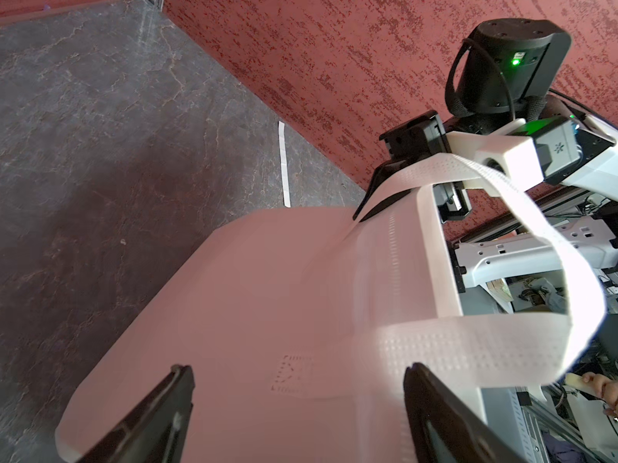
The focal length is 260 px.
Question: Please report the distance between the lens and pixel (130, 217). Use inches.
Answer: 12.5 in.

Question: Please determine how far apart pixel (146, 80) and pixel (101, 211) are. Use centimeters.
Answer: 25.4 cm.

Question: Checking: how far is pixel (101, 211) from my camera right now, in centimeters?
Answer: 30.1 cm.

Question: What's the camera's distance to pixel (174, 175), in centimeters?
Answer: 38.3 cm.

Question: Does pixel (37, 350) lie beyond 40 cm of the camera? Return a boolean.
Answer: False

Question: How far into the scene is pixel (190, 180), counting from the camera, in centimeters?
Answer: 39.6 cm.

